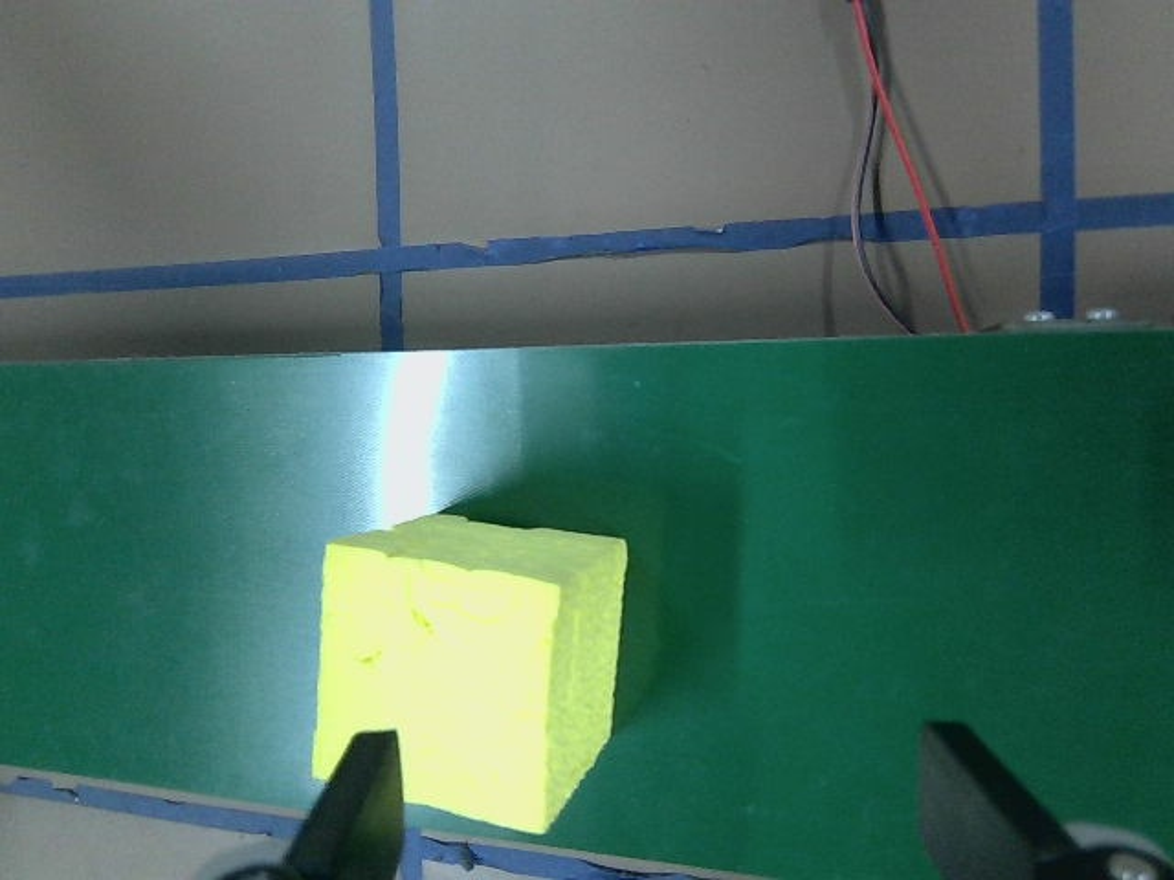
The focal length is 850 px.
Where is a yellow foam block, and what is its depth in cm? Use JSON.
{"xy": [470, 633], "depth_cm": 20.2}
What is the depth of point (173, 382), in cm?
28.4
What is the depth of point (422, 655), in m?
0.206
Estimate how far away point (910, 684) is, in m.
0.223
